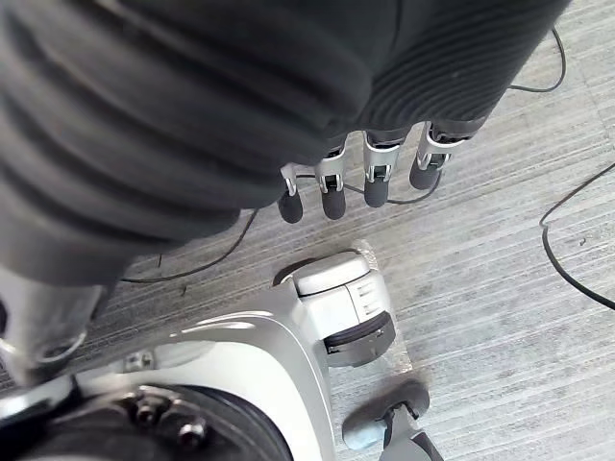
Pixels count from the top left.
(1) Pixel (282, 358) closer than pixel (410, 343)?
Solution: yes
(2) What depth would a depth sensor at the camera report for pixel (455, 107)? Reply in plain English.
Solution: From the viewpoint of this photo, pixel (455, 107) is 8 cm away.
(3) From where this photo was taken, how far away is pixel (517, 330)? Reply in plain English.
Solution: The distance from the camera to pixel (517, 330) is 58 cm.
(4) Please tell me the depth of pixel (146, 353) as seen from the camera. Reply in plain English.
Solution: From the viewpoint of this photo, pixel (146, 353) is 8 cm away.
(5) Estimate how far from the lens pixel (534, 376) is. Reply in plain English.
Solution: Seen from the camera, pixel (534, 376) lies at a depth of 58 cm.
